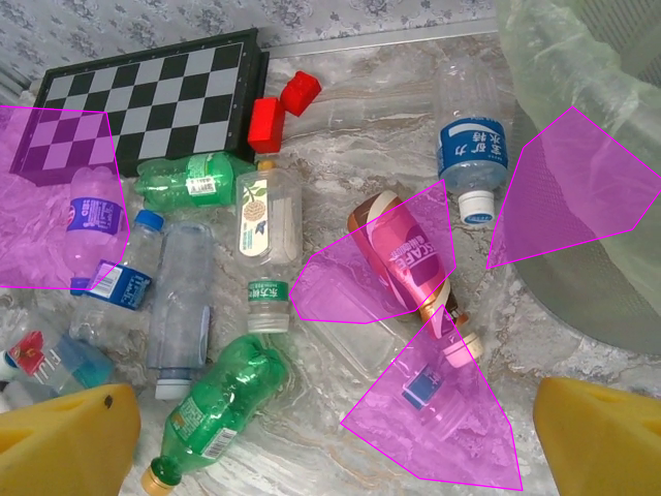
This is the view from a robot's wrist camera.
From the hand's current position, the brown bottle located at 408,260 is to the right.
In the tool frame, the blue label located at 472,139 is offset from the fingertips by 12.5cm to the right, 0.7cm up and 29.3cm forward.
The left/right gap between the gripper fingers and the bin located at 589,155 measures 7.1cm to the right.
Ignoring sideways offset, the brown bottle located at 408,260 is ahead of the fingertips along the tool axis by 23.7cm.
